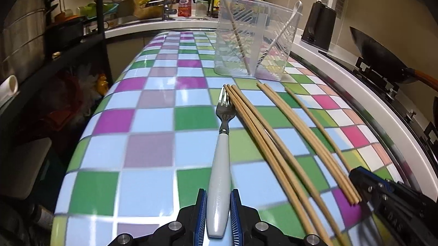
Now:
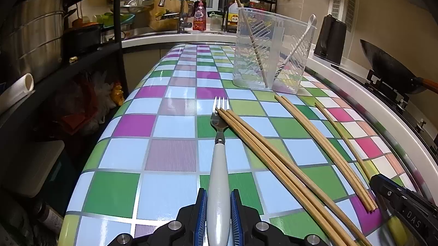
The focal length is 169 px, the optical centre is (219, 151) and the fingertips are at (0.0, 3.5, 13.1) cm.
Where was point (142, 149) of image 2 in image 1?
[120, 146]
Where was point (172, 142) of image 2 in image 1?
[151, 136]
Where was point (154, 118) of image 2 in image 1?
[133, 113]
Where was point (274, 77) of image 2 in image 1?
[257, 63]
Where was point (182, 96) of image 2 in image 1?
[162, 87]
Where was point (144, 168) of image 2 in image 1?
[123, 166]
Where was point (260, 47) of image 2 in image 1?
[244, 32]
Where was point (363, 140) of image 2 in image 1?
[349, 129]
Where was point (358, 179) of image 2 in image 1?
[341, 170]
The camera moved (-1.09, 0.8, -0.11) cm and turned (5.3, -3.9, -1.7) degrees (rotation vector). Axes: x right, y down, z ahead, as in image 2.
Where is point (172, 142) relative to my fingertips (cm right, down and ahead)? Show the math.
In image 1: (151, 136)
Lens distortion: small
With the camera's turn undone = (151, 136) rotated by (-5.3, 3.9, 1.7) degrees = (165, 150)
Parallax in y = 150 - 142 = 8 px, too small to triangulate
Depth ≈ 17.3 cm
Right of the camera = (x - centre x) * depth / focal length = (172 - 219) * 17.3 / 169 = -4.8 cm
Down from the camera = (y - centre y) * depth / focal length = (142 - 151) * 17.3 / 169 = -0.9 cm
Offset = (right, down, depth) - fingertips = (-4.8, -0.9, 17.3) - (0.0, 3.5, 13.1) = (-4.8, -4.4, 4.2) cm
Would the fingertips close on that exact spot? no
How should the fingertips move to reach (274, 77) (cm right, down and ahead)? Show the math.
In image 1: (257, 63)
Lens distortion: too large to triangulate
Depth ≈ 29.3 cm
Right of the camera ≈ 10.7 cm
Down from the camera ≈ -14.5 cm
Offset = (right, down, depth) - fingertips = (10.7, -14.5, 29.3) - (0.0, 3.5, 13.1) = (10.7, -18.0, 16.2) cm
Would the fingertips close on that exact spot? no
